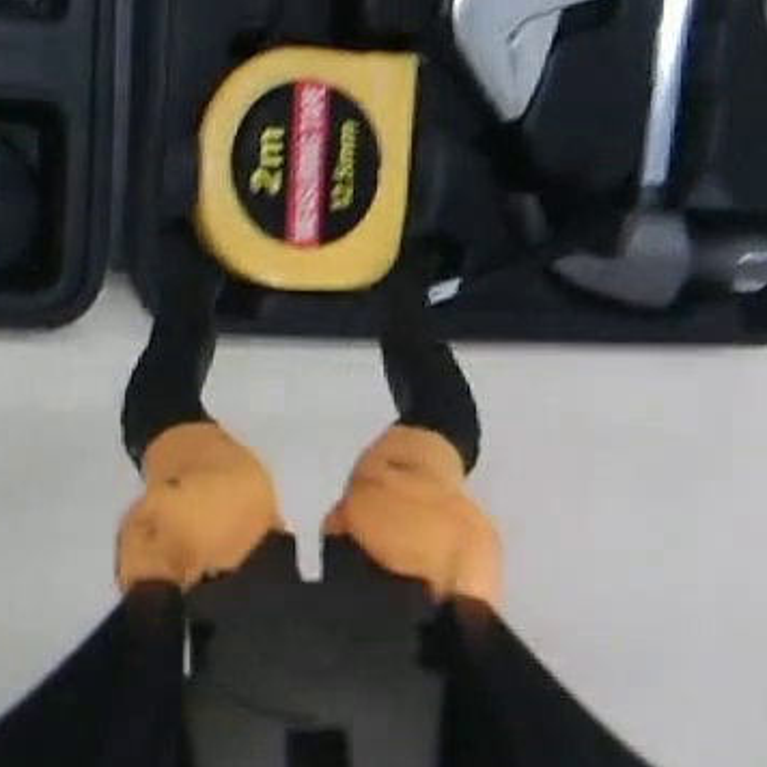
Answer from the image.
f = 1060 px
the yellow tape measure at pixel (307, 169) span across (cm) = 5.5
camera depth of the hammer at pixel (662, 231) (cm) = 30.6
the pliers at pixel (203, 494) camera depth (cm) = 12.2
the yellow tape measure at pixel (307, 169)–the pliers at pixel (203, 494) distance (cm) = 16.2
